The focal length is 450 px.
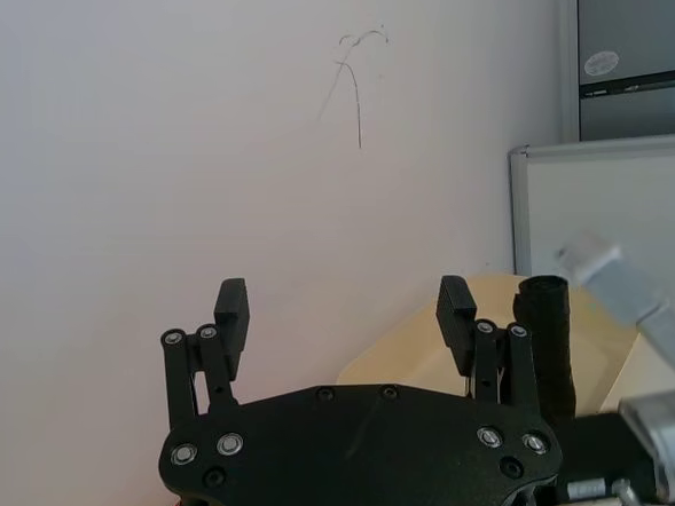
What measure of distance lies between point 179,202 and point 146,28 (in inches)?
5.70

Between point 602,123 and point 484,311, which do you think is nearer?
point 484,311

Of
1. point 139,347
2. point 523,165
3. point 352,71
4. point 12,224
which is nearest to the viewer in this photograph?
point 12,224

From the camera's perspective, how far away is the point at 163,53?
37.8 cm

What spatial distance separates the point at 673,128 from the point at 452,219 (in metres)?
0.606

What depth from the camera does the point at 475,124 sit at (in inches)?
31.85

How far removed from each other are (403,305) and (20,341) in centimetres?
50.1

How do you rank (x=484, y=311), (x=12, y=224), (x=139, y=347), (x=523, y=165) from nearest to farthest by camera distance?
(x=12, y=224) → (x=139, y=347) → (x=484, y=311) → (x=523, y=165)

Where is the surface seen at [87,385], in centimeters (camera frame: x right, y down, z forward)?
(-20.1, 10.7, 36.2)

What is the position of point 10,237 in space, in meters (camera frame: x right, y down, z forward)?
(-0.229, -0.011, 0.314)

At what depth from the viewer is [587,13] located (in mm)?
1033

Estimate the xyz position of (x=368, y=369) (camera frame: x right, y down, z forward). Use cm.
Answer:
(4.2, 15.5, 60.5)

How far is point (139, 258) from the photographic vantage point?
384 millimetres

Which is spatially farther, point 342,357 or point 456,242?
point 456,242

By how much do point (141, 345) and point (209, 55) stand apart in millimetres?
267

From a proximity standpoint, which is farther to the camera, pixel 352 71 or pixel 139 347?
pixel 352 71

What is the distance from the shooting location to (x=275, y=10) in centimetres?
45.8

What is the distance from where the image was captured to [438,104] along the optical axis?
0.713 m

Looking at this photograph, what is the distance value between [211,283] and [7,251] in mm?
170

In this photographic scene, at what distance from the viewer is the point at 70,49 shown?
0.326 meters

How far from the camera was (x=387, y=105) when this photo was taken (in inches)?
24.38

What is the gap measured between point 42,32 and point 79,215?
0.428 feet

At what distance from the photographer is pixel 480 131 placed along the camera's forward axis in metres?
0.826
